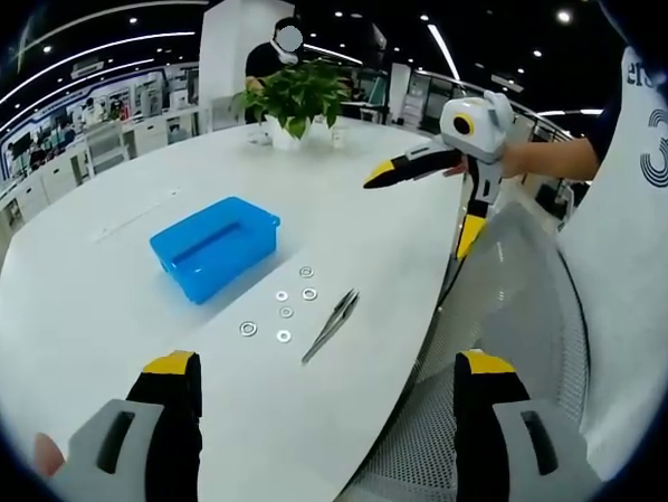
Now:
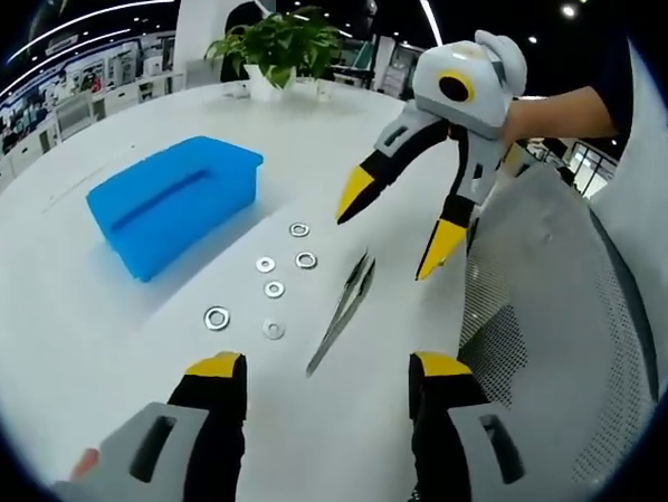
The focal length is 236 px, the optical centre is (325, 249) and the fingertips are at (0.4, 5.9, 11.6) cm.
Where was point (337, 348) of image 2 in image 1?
[325, 350]
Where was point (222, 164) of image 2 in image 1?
[251, 222]
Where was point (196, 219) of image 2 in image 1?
[234, 265]
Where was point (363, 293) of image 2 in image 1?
[346, 316]
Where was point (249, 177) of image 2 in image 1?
[271, 234]
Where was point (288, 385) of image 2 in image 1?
[290, 370]
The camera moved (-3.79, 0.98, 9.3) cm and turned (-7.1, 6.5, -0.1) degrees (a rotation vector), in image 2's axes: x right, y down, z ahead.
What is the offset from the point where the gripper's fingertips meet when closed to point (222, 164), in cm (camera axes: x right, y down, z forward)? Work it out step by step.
Same point in image 1: (251, 222)
Lens distortion: too large to triangulate
Depth by eye: about 24.9 cm
Right of the camera: about -12.2 cm
Down from the camera: about -10.1 cm
From the fingertips = (right, down, depth) - fingertips = (-12.2, -10.1, 24.9) - (0.4, 5.9, 11.6) = (-12.6, -16.0, 13.3) cm
Between the fingers? no
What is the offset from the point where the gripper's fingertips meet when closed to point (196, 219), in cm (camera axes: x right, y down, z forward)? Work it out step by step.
Same point in image 1: (234, 265)
Lens distortion: too large to triangulate
Depth by eye: about 18.2 cm
Right of the camera: about -11.3 cm
Down from the camera: about -2.6 cm
From the fingertips = (right, down, depth) - fingertips = (-11.3, -2.6, 18.2) - (0.4, 5.9, 11.6) = (-11.7, -8.5, 6.6) cm
Between the fingers? no
